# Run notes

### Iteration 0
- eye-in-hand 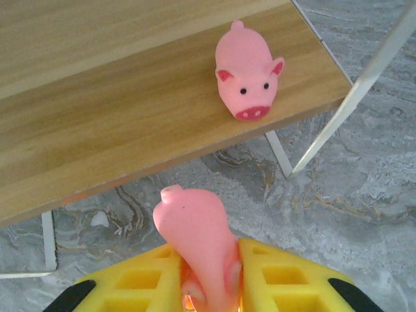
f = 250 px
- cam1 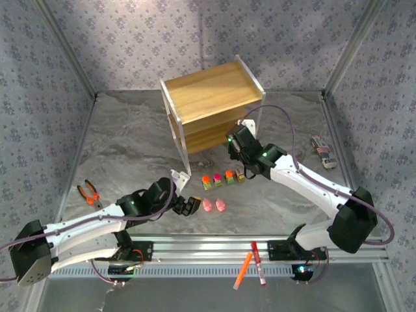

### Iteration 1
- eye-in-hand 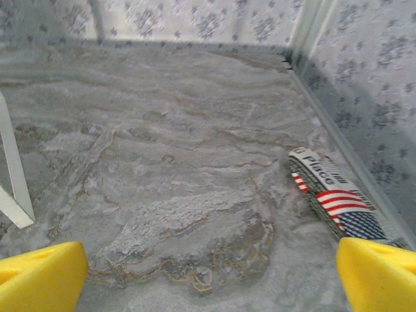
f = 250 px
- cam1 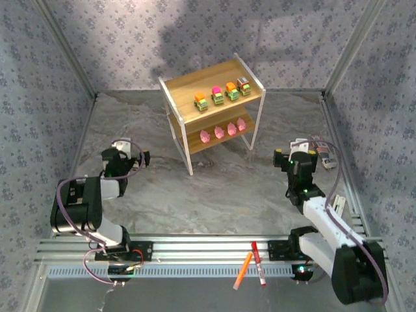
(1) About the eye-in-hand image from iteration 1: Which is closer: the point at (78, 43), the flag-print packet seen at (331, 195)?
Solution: The flag-print packet seen at (331, 195).
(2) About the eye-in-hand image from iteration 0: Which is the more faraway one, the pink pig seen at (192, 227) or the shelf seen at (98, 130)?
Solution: The shelf.
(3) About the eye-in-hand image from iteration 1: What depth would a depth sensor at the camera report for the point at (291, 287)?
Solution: 22.2 cm.
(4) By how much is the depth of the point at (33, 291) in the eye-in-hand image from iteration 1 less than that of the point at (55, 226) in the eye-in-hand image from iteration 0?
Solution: 22.2 cm.
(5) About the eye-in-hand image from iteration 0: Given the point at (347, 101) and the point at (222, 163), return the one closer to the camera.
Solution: The point at (347, 101).
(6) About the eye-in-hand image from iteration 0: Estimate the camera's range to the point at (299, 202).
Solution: 27.8 cm.
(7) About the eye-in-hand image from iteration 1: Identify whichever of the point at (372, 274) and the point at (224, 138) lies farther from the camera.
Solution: The point at (224, 138).
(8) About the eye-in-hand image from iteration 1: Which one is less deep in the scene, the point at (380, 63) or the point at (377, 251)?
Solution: The point at (377, 251).
